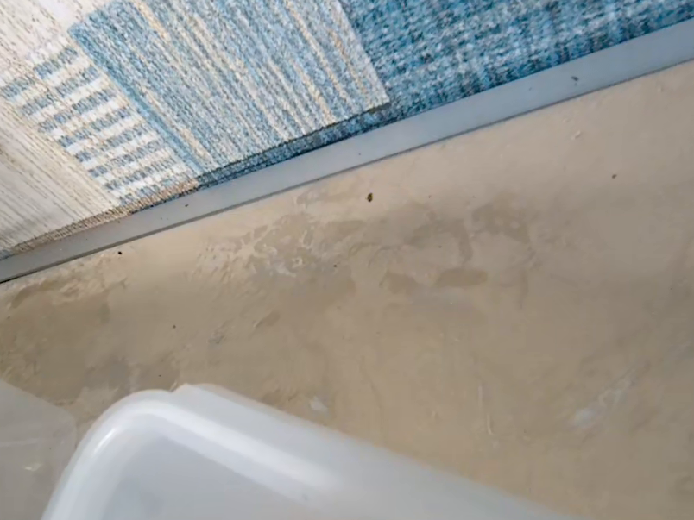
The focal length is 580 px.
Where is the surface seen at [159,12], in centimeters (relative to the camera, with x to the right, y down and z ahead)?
(-9.6, -11.6, 29.0)

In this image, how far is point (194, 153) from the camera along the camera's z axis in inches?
14.41

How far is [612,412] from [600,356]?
0.73 inches

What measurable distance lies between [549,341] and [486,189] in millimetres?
71

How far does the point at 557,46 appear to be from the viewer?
0.992ft

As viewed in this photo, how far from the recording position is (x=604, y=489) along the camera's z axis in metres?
0.195

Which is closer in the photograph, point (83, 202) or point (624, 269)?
point (624, 269)

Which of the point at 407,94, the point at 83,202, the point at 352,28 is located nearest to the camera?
the point at 352,28

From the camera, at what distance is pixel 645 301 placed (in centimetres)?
21.6

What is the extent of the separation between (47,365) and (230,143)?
178 mm

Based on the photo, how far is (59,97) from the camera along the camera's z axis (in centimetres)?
33.4

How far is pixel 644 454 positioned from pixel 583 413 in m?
0.021

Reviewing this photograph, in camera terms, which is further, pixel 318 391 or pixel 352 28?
pixel 352 28

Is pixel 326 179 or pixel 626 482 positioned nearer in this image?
pixel 626 482

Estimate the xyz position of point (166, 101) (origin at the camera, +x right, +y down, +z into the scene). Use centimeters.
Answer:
(-10.8, -8.6, 33.5)

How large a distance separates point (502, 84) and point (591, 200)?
3.58 inches

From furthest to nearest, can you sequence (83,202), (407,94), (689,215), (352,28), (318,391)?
(83,202) → (407,94) → (352,28) → (318,391) → (689,215)

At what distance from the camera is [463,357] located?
235 millimetres

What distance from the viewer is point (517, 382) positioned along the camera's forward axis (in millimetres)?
222

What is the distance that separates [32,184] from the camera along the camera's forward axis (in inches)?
15.66

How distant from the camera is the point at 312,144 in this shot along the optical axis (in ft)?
1.154

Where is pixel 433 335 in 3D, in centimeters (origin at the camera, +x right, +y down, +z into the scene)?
(3.4, 2.9, 24.6)

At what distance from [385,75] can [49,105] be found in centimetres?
20.1
